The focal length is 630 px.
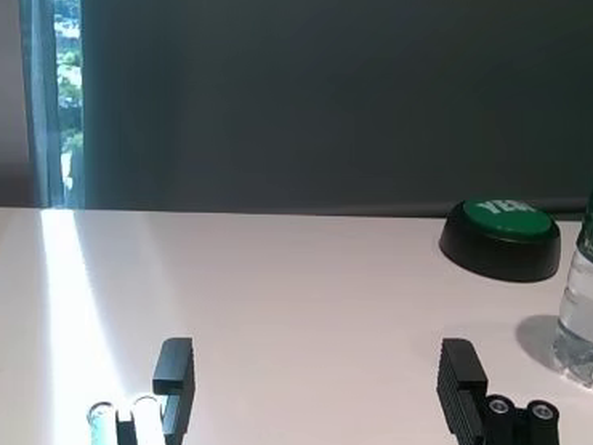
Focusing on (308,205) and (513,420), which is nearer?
(513,420)

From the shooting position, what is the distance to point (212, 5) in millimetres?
895

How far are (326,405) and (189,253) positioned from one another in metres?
0.173

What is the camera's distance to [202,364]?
33.5 centimetres

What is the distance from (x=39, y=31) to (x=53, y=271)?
0.319 meters

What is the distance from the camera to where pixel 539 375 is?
0.350 metres

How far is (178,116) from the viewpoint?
95.8 centimetres

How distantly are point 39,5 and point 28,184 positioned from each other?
21.4cm

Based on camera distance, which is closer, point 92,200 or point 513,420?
point 513,420

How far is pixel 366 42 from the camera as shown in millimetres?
973

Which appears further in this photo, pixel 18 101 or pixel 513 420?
pixel 18 101

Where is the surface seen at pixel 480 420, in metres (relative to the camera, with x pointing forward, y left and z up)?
(0.143, -0.041, -0.044)

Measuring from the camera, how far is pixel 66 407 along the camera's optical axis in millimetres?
297

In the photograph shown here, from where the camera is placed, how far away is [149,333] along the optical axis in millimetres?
355

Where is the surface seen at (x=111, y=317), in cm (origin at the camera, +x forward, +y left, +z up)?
(36.7, 10.8, -5.5)

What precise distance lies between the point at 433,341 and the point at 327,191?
2.337ft

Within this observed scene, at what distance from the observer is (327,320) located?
38.2cm

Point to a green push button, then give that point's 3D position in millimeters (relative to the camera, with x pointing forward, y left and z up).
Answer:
[502,237], at (445, -145, -10)
